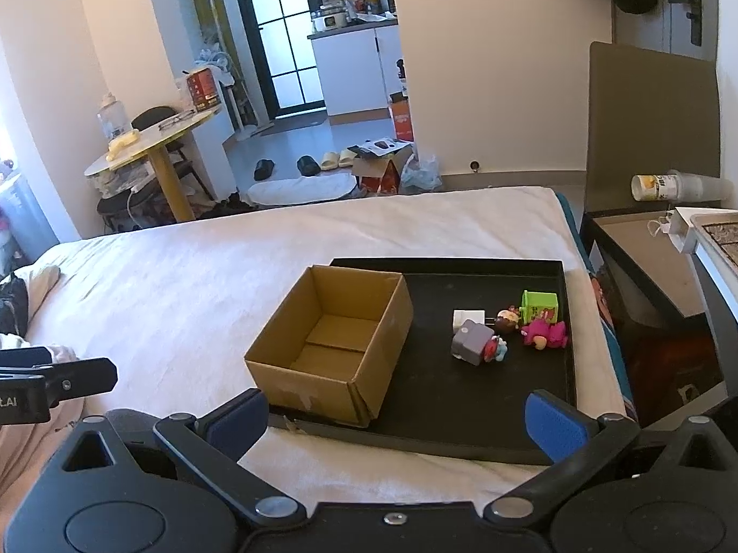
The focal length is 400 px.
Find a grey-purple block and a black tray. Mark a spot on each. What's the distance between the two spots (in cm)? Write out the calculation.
Grey-purple block: at (469, 342), depth ≈ 48.3 cm
Black tray: at (448, 407), depth ≈ 46.0 cm
Offset across the image ≈ 8.0 cm
Depth offset = 48.3 − 46.0 = 2.3 cm
Distance = √(offset across the image² + depth offset²) = √(8.0² + 2.3²) = 8.3 cm
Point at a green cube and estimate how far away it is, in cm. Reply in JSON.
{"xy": [535, 303], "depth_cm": 50.4}
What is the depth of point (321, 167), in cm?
204.0
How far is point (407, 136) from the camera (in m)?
2.107
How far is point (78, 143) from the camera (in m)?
1.324
